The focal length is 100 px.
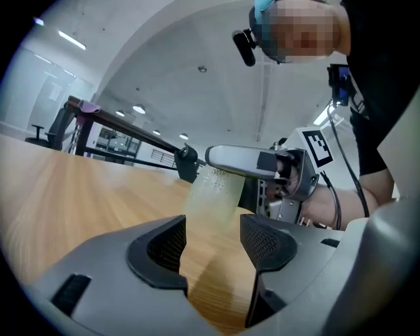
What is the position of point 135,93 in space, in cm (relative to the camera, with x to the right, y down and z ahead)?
(-356.0, -342.1, 328.6)

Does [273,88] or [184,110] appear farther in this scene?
[184,110]

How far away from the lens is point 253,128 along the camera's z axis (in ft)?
13.79

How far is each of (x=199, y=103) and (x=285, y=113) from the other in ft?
10.35

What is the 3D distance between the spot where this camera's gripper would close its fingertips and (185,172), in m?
0.91

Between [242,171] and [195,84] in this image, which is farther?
[195,84]

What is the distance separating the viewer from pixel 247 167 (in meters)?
0.10

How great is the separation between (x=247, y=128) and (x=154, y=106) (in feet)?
16.18

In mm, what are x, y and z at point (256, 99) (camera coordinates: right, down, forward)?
(1376, -2106, 2590)

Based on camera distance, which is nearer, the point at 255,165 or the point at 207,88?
the point at 255,165

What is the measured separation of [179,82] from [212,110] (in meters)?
1.70

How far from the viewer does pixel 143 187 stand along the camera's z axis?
1.105ft

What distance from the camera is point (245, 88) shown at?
237.4cm

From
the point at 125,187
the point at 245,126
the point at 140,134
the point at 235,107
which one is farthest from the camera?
the point at 245,126

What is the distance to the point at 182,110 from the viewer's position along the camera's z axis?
4.32 meters

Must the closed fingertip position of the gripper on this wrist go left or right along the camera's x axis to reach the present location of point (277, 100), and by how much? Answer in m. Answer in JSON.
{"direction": "right", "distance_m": 1.822}

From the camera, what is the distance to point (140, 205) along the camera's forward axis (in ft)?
0.73

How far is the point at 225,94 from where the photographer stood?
2.82 metres

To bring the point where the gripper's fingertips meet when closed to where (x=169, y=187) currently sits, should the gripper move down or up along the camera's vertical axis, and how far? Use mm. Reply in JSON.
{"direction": "down", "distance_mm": 53}

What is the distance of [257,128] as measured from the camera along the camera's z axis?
4087mm

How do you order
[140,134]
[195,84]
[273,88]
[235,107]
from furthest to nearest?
[235,107] → [195,84] → [273,88] → [140,134]

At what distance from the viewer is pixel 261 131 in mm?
4009

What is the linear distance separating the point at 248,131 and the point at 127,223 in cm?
517.3

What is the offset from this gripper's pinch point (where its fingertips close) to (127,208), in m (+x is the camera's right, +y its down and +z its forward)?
(-0.208, 0.045, 0.073)

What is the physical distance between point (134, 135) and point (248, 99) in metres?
3.35

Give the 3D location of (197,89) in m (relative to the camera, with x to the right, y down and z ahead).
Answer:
(-0.519, -2.684, 2.940)

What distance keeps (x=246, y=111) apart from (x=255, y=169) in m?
4.01
